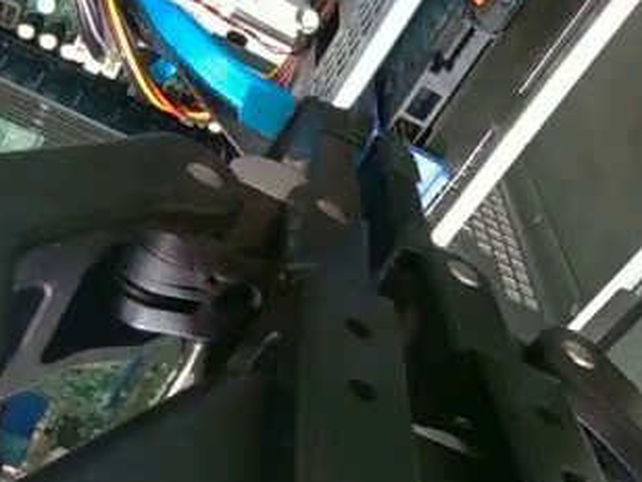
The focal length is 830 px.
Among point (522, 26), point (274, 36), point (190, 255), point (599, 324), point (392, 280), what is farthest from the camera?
point (274, 36)

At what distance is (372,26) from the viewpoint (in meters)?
0.202

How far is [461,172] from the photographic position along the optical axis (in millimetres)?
203

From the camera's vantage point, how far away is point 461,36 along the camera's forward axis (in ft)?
0.602

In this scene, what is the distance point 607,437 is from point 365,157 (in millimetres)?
64

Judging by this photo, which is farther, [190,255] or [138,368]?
[138,368]

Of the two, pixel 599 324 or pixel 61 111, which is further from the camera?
pixel 61 111

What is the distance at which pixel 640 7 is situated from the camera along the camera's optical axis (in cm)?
29.0

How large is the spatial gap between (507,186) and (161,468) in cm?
26.4

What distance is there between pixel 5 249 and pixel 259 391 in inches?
1.15

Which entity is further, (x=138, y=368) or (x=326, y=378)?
(x=138, y=368)

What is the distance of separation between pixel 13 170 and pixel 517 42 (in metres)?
0.127

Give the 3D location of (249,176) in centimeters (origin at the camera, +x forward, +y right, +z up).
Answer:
(12.0, -1.0, 0.9)

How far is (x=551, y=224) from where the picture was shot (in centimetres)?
28.8

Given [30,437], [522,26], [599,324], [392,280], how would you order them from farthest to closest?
[30,437] → [599,324] → [522,26] → [392,280]

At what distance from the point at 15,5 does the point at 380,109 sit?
0.182 meters

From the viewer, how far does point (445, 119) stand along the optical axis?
19.5 cm

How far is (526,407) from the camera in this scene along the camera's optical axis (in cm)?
9.3

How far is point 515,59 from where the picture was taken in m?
0.187

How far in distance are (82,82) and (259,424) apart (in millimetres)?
268

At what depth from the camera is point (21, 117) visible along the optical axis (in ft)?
1.099

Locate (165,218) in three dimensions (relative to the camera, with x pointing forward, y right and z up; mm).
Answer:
(100, -19, 3)

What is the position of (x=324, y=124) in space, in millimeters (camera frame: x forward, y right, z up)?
(143, 0, 20)
